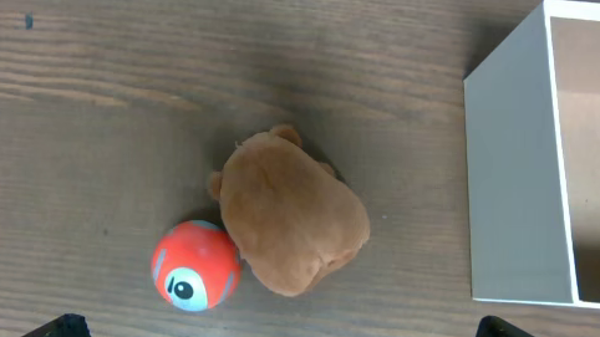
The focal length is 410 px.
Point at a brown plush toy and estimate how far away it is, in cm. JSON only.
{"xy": [295, 220], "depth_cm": 22.8}
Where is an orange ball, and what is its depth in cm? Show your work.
Position in the image: (196, 254)
Edges: (165, 235), (227, 297)
Span in the image = √((227 - 165)² + (297 - 235)²) = 88 px
Actual span ≈ 5.6 cm
Distance from the camera = focal length × actual span / span in the image = 410 × 5.6 / 88 = 26.1 cm
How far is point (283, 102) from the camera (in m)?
0.34
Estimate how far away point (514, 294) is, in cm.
25.8
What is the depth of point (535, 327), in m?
0.30
